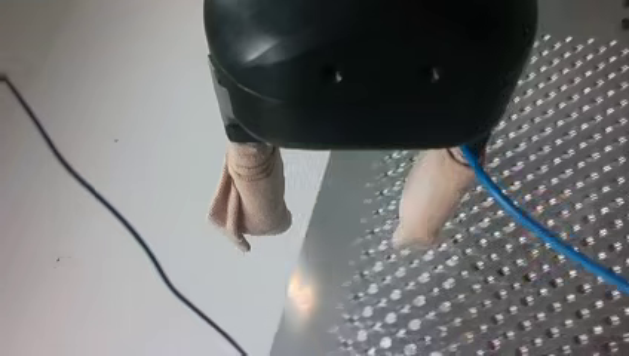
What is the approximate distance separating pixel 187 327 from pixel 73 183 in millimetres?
227

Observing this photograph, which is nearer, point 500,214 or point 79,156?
point 500,214

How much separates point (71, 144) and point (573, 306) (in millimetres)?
546

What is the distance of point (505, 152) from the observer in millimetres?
421

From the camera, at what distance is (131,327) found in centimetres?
42.1

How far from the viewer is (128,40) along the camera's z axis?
1.960 feet

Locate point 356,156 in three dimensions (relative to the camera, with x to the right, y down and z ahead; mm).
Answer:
(37, -35, 449)

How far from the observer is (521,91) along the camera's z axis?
1.458ft

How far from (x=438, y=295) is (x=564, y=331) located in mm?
95

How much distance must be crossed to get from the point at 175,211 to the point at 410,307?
0.26 metres

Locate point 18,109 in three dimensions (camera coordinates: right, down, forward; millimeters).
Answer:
(-387, -107, 580)

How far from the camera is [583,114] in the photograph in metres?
0.42

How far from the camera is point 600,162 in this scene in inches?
15.68

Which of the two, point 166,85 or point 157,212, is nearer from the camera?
point 157,212

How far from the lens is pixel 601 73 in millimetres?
435

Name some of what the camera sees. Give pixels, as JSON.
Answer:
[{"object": "blue cable", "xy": [542, 230]}]

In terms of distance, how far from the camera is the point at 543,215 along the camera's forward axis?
387 millimetres

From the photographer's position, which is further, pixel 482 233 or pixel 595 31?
pixel 595 31
